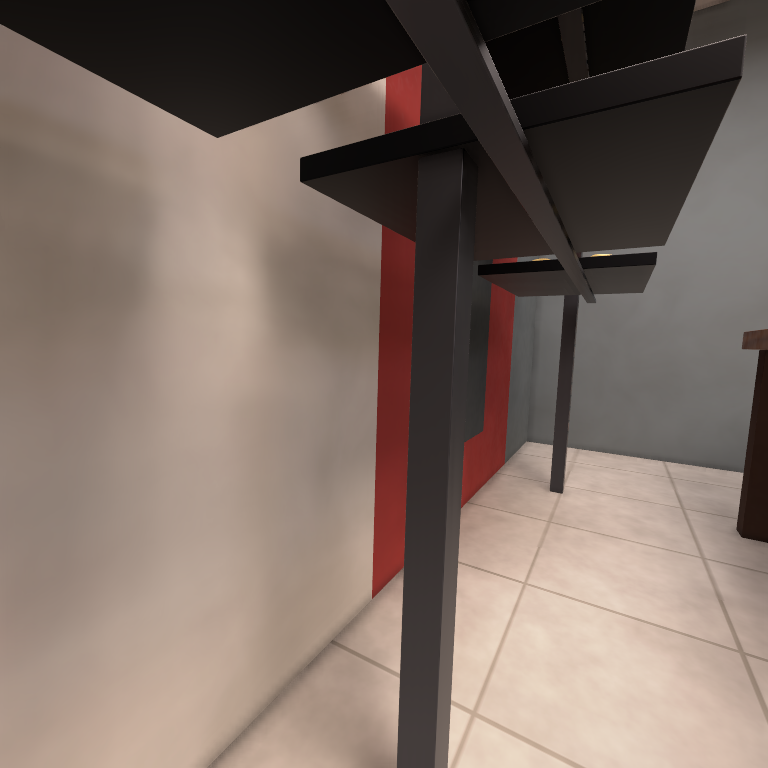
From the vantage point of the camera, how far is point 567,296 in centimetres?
186.6

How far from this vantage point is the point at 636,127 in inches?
16.40

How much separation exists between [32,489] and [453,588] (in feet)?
1.75

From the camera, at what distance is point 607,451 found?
272.3 cm

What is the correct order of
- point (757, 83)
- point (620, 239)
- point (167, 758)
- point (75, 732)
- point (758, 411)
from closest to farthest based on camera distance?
1. point (75, 732)
2. point (167, 758)
3. point (620, 239)
4. point (758, 411)
5. point (757, 83)

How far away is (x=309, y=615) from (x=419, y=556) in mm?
473

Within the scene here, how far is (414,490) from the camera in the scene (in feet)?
1.77

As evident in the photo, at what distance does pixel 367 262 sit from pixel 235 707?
932 mm

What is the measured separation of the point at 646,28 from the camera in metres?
0.78

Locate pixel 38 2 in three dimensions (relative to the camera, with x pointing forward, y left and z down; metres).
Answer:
(0.281, 0.245, -0.271)

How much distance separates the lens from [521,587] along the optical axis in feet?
3.88

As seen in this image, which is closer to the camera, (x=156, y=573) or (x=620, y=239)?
(x=156, y=573)

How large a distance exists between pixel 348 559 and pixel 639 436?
242.2cm

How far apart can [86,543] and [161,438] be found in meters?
0.15

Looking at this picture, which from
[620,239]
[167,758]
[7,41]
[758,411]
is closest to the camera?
[7,41]

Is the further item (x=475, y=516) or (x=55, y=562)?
(x=475, y=516)

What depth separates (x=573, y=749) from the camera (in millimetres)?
710

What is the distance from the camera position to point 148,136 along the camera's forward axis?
50.4 cm

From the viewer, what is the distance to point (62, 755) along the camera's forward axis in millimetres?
475

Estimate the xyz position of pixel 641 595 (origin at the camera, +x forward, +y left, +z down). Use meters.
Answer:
(1.160, -0.756, 0.621)

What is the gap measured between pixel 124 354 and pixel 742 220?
3125 mm

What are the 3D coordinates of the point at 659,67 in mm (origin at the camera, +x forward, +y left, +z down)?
(364, -254, -291)

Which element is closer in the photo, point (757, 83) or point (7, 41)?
point (7, 41)
